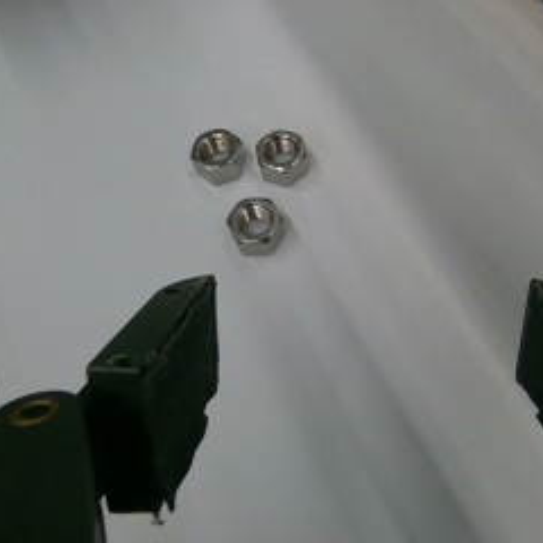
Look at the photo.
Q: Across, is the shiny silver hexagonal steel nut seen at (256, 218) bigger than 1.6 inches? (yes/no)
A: No.
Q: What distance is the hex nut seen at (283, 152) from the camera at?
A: Somewhere near 8.9 inches.
